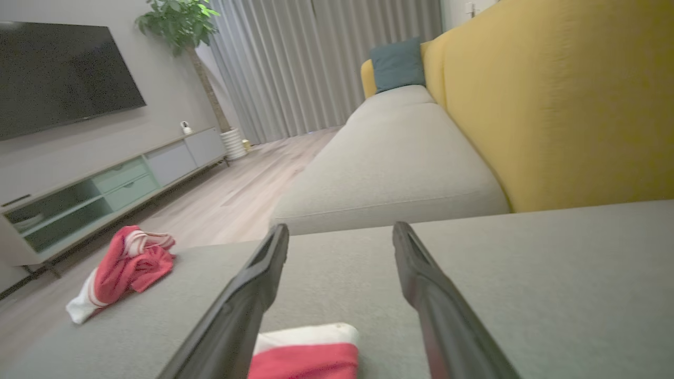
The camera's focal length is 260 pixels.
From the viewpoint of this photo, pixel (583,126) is 14.2 inches away.
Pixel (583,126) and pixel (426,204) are 10.5 inches apart.
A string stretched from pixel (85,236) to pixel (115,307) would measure 74.2 inches.
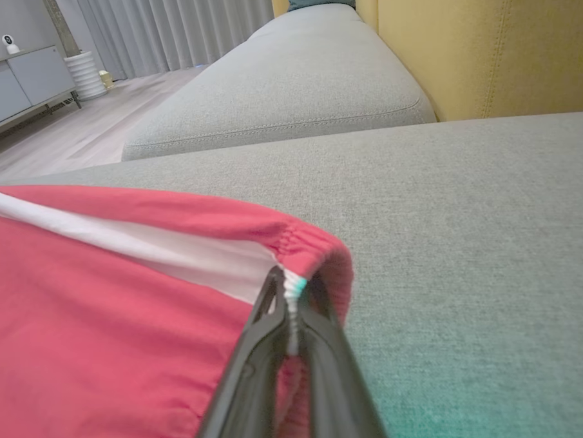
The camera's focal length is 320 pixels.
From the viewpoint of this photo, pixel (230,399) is 2.3 inches away.
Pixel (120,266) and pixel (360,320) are 4.7 inches apart.
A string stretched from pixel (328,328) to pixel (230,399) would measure 1.1 inches.
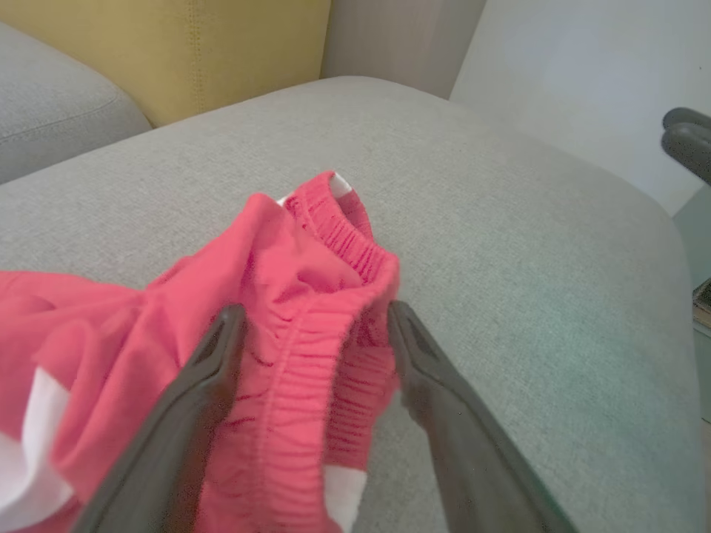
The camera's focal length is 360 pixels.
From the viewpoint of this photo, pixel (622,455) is 7.8 inches away.
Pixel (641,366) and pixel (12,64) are 27.4 inches apart.
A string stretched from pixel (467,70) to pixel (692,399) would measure 27.9 inches.
